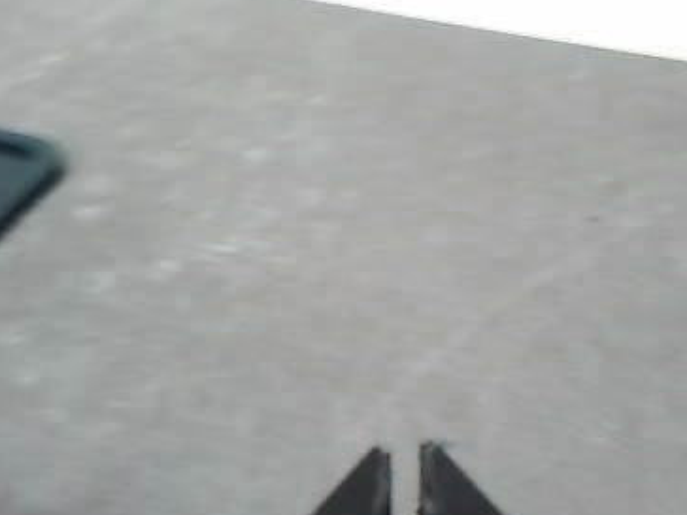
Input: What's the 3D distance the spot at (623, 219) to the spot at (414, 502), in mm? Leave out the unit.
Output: 239
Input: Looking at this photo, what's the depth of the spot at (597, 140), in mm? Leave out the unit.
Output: 537
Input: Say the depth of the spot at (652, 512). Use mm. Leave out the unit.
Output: 287
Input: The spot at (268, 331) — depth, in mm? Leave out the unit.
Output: 350
